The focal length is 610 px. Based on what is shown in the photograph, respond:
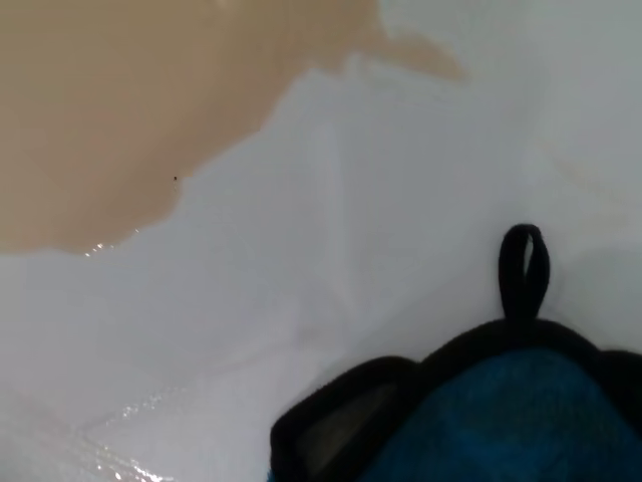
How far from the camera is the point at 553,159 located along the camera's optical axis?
0.22 meters

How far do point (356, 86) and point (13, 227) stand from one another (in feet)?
0.46

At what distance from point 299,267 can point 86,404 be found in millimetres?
90

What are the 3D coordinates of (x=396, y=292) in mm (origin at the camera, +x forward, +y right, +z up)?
(219, 25, -18)

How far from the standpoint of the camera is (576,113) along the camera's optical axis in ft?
0.73

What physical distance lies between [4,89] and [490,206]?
7.39 inches

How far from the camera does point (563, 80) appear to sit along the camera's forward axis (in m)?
0.22

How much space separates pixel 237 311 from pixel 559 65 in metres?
0.15

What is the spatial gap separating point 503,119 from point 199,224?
119mm

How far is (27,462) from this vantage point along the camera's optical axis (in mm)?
220

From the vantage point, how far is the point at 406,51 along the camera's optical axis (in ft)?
0.75

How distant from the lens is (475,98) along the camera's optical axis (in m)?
0.23

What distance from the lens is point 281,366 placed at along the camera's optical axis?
219 millimetres

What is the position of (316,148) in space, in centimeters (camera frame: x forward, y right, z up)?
(22.8, -0.4, 3.5)

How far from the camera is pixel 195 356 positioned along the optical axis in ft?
0.72

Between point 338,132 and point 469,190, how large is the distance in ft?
0.17

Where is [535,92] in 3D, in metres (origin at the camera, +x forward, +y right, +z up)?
(0.225, 0.076, 0.055)

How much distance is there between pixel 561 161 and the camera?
0.22 meters
